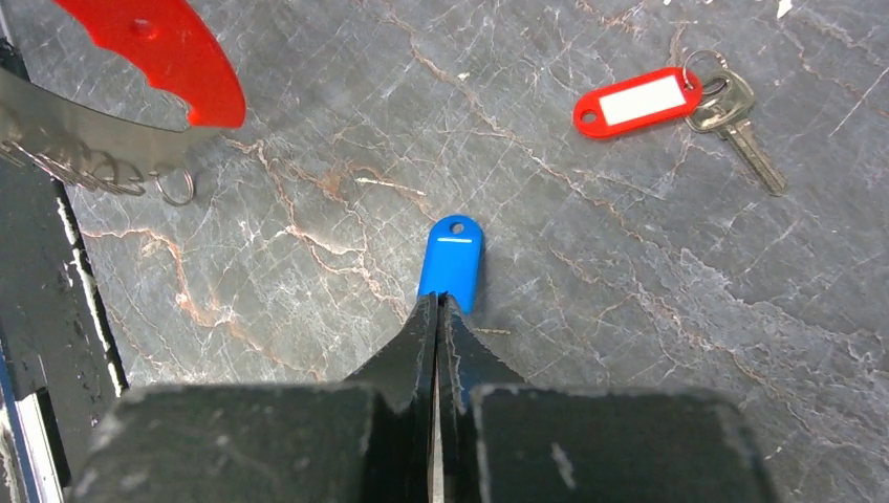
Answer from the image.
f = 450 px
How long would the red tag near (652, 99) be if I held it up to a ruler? 0.049 meters.
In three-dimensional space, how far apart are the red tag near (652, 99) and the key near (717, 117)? 0.025 meters.
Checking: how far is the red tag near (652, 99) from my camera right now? 0.177 meters.
